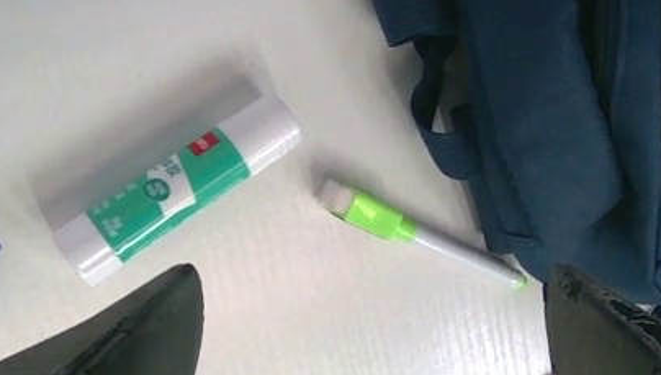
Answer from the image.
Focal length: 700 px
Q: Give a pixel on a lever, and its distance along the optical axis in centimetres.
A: not in view
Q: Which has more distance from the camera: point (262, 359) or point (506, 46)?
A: point (262, 359)
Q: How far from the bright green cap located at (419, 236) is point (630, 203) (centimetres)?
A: 8.1
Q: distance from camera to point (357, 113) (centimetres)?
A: 26.1
